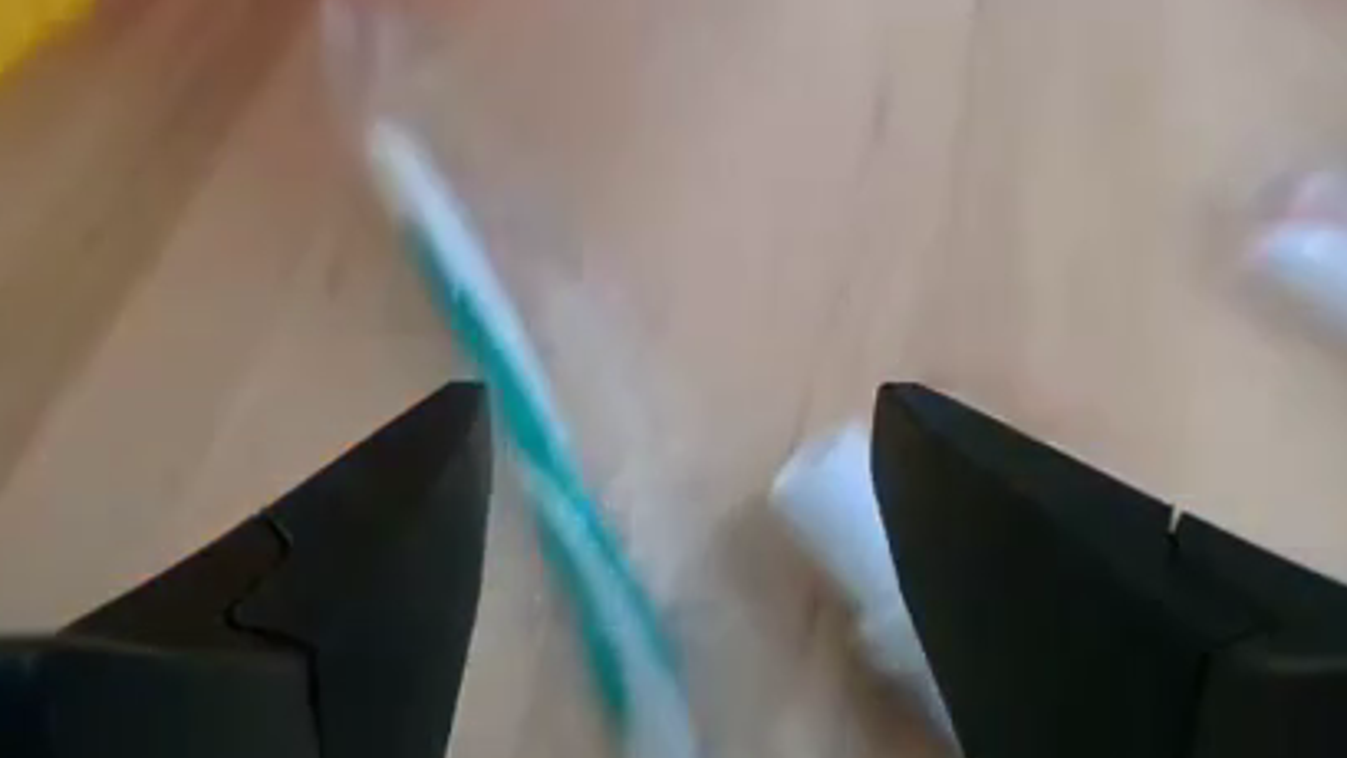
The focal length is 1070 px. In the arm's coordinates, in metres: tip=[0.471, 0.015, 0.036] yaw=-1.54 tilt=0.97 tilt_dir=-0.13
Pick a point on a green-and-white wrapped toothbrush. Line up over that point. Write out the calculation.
Green-and-white wrapped toothbrush: at (515, 426)
Going straight down, the gripper lands at: (610, 554)
Gap right in the picture ~ -0.014 m
Gap up in the picture ~ 0.016 m
Picture right, in the arm's axes = (cos(yaw), sin(yaw)) = (cos(-1.54), sin(-1.54)) = (0.031, -1.000)
Picture up, in the arm's axes = (-sin(yaw), cos(yaw)) = (1.000, 0.031)
Move = gap right * picture right + gap up * picture up = -0.014 * (0.031, -1.000) + 0.016 * (1.000, 0.031) = (0.016, 0.014) m
Target = tip + move = (0.471, 0.015) + (0.016, 0.014) = (0.487, 0.029) m
Distance to move = sqrt(0.016**2 + 0.014**2) = 0.021 m
Already lined up (within 0.02 m)? 0.021 >= 0.02, so no
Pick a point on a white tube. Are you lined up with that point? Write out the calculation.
White tube: at (851, 538)
Going straight down, the gripper lands at: (610, 554)
Gap right in the picture ~ 0.032 m
Gap up in the picture ~ 0.003 m
Picture right, in the arm's axes = (cos(yaw), sin(yaw)) = (cos(-1.54), sin(-1.54)) = (0.031, -1.000)
Picture up, in the arm's axes = (-sin(yaw), cos(yaw)) = (1.000, 0.031)
Move = gap right * picture right + gap up * picture up = 0.032 * (0.031, -1.000) + 0.003 * (1.000, 0.031) = (0.004, -0.032) m
Target = tip + move = (0.471, 0.015) + (0.004, -0.032) = (0.475, -0.017) m
Distance to move = sqrt(0.004**2 + (-0.032)**2) = 0.032 m
Lined up (within 0.02 m)? 0.032 >= 0.02, so no
